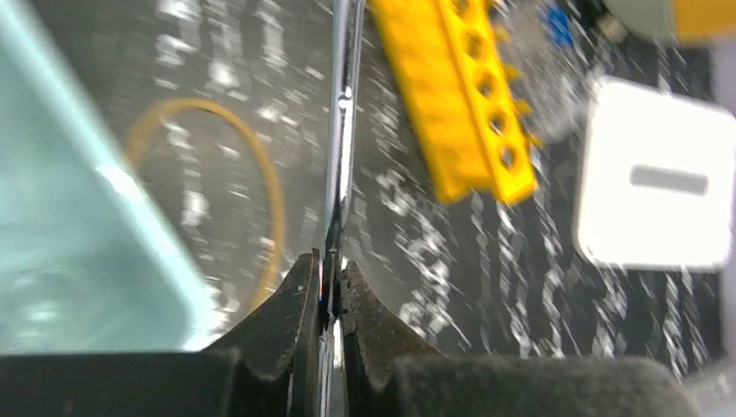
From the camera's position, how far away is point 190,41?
1.202ft

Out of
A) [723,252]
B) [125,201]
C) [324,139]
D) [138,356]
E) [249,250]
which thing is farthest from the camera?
[723,252]

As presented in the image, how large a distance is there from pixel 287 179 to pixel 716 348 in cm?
70.6

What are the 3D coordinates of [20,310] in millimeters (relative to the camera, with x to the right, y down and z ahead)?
(-244, 72, 317)

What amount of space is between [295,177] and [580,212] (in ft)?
1.16

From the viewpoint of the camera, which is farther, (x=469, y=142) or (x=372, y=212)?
(x=372, y=212)

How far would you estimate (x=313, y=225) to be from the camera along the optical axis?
0.42m

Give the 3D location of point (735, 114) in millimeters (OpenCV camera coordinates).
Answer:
(515, -132, 698)

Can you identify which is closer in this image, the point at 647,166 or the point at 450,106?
the point at 450,106

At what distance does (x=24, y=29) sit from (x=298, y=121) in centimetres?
23.1

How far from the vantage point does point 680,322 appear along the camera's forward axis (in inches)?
27.06

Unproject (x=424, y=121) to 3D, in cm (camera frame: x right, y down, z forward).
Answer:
(5.3, -8.3, 45.6)

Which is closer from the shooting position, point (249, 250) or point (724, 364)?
point (249, 250)

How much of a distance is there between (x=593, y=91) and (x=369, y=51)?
295 mm

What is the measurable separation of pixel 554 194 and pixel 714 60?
356 millimetres

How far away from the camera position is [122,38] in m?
0.34

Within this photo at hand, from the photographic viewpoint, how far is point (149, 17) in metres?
0.35

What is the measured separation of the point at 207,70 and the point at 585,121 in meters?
0.43

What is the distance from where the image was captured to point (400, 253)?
46.8cm

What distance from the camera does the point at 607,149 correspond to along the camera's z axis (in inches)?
22.66

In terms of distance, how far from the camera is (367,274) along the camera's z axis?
0.45m

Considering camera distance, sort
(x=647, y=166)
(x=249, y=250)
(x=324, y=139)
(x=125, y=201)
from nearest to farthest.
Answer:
(x=125, y=201) < (x=249, y=250) < (x=324, y=139) < (x=647, y=166)

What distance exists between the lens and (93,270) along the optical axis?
33.6 centimetres
